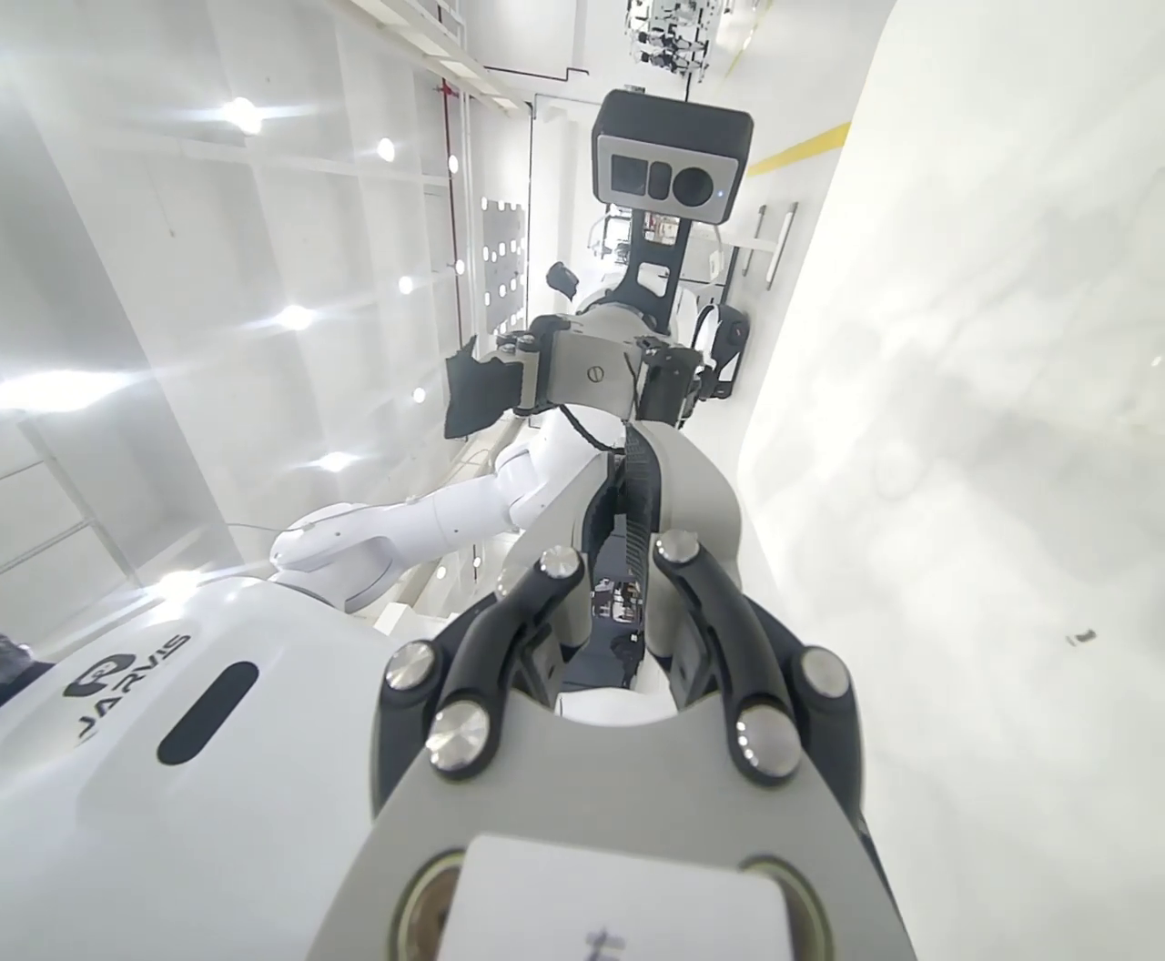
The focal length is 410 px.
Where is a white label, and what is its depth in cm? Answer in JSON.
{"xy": [528, 899], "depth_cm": 4.4}
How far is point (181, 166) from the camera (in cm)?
324.0
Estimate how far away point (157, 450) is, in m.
3.648
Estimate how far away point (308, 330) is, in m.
4.377
